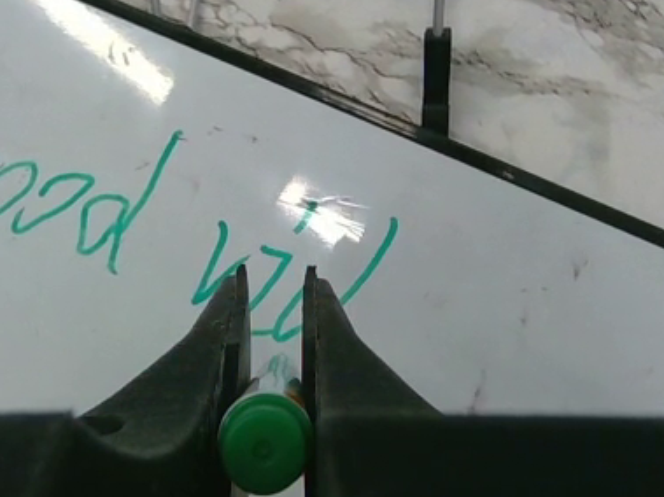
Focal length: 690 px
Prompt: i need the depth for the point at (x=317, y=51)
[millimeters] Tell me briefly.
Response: Looking through the camera, the point at (x=317, y=51) is about 383 millimeters away.

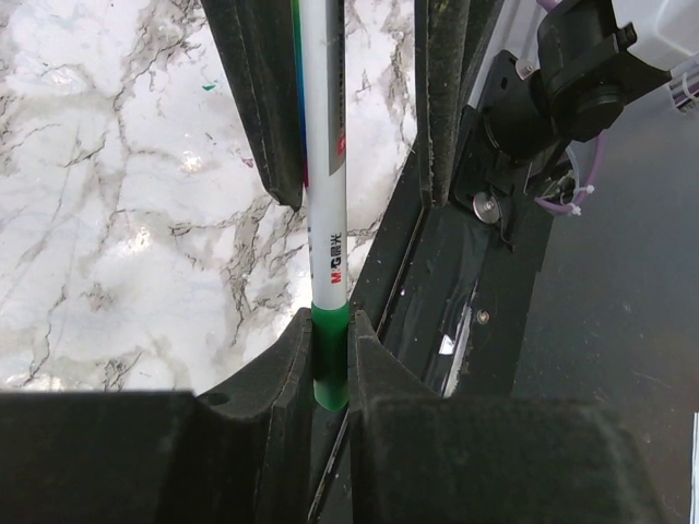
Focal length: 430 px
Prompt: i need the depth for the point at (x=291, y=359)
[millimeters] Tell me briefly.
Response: Looking through the camera, the point at (x=291, y=359) is about 99 millimeters away.

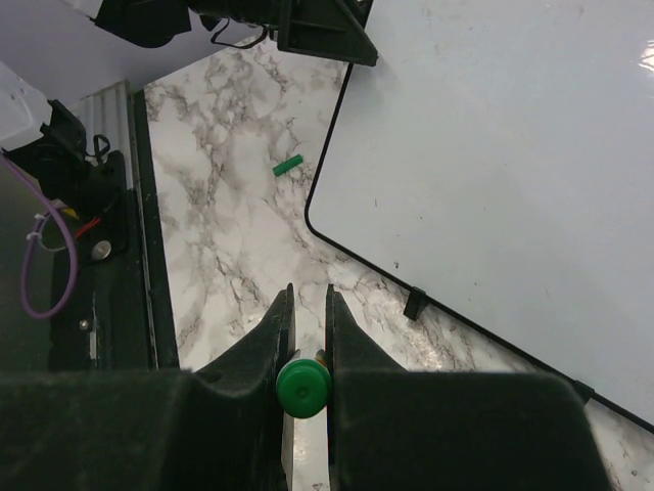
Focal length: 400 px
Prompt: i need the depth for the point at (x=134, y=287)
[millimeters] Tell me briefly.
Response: Looking through the camera, the point at (x=134, y=287) is about 492 millimeters away.

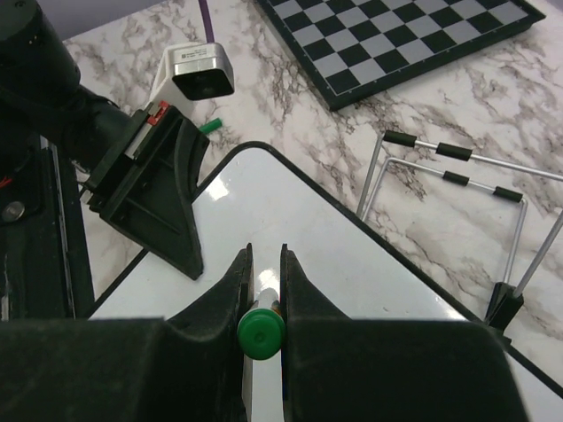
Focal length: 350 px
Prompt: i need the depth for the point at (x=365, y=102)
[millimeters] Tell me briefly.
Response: Looking through the camera, the point at (x=365, y=102) is about 457 millimeters away.

